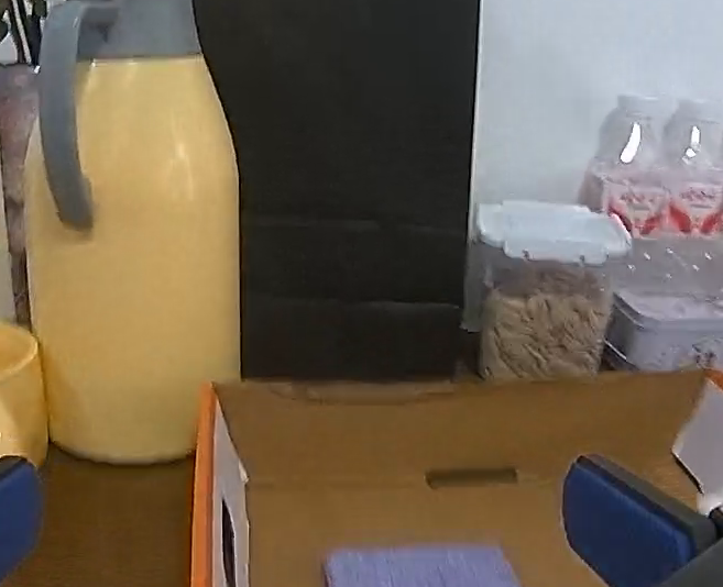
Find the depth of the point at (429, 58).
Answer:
Its depth is about 0.574 metres.
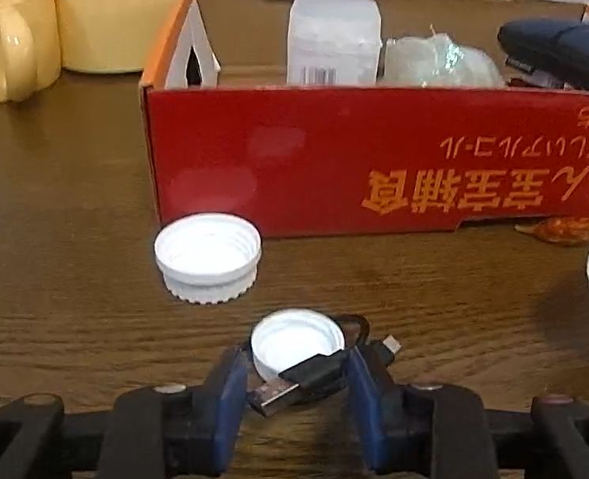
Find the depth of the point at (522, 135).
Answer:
Its depth is about 0.235 metres.
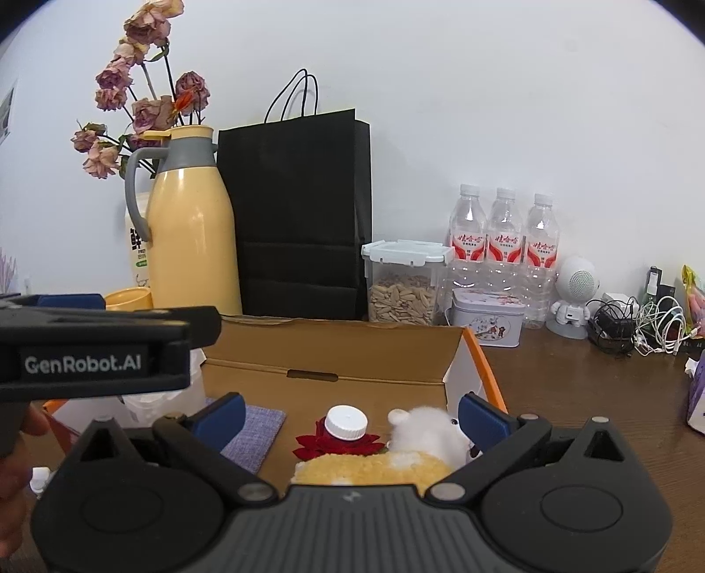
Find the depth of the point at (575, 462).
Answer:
Its depth is about 0.058 metres.
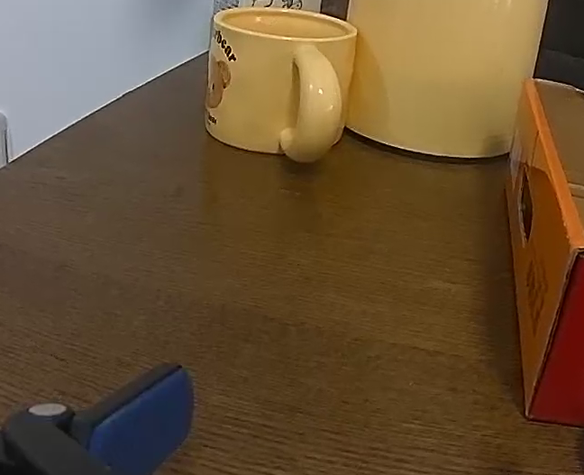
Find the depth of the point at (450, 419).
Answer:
Its depth is about 0.228 metres.
